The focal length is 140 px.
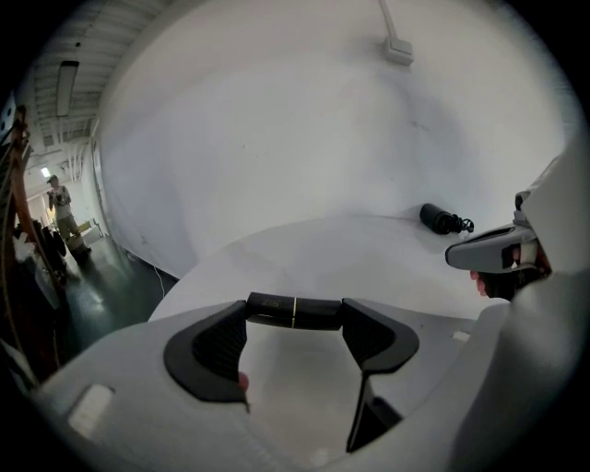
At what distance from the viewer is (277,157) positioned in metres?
0.423

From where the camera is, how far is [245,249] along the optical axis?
0.237m

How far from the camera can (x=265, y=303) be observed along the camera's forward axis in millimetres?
102

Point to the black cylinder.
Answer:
(442, 218)

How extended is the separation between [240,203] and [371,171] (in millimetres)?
485

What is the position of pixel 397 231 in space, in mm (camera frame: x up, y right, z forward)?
(10, 272, 311)

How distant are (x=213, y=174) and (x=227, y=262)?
47.6cm

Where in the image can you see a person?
(61, 206)

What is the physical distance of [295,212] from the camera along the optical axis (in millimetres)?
492

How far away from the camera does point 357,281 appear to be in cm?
16.9

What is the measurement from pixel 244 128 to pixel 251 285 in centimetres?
51.0

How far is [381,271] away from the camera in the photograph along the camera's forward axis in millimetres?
184

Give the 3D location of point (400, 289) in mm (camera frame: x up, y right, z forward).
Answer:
(-72, 143, 151)

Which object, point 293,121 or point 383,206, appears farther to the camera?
point 383,206

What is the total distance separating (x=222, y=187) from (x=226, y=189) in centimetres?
2.0

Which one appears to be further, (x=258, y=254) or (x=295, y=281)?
(x=258, y=254)

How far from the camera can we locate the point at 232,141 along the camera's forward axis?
0.426 m

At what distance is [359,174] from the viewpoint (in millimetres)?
388

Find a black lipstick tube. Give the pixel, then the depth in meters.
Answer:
(295,312), 0.099 meters

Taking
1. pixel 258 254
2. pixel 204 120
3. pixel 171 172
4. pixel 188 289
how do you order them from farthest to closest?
pixel 171 172
pixel 204 120
pixel 258 254
pixel 188 289
